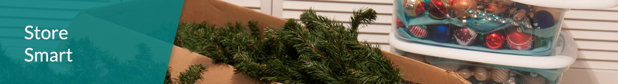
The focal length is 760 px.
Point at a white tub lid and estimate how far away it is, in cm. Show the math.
Position in the image: (497, 59)
Endpoints: (390, 44), (575, 56)
Apparent span = √((575 − 390)² + (56 − 44)²) = 185 px
True span ≈ 42.0 cm
Distance = focal length × true span ÷ apparent span = 760 × 42.0 ÷ 185 = 172.5 cm
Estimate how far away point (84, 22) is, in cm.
158.9
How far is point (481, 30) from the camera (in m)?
1.706
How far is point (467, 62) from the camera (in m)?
1.749
